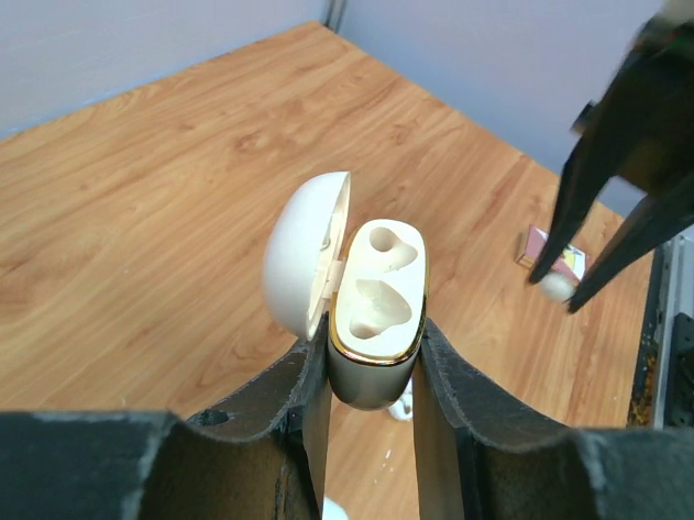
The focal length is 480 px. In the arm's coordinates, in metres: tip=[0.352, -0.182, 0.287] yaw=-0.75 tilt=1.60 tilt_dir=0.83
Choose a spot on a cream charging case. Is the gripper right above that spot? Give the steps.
Cream charging case: pixel (365, 285)
Where the gripper would land: (374, 323)
Gap right in the image ≈ -0.011 m
Gap up in the image ≈ -0.010 m, after correcting for the viewing angle (in raw pixels, the point is above the landing spot)
Image right, in the arm's axes = (cos(yaw), sin(yaw)) = (cos(-0.75), sin(-0.75)) = (0.732, -0.682)
Image up, in the arm's axes = (-sin(yaw), cos(yaw)) = (0.682, 0.732)
Move = gap right × image right + gap up × image up = -0.011 × (0.732, -0.682) + (-0.010) × (0.682, 0.732) = (-0.015, 0.000) m
Goal = tip + move = (0.352, -0.182) + (-0.015, 0.000) = (0.337, -0.182) m
Distance to move = √((-0.015)² + 0.000²) = 0.015 m
Lined up (within 0.02 m)? 0.015 < 0.02, so yes
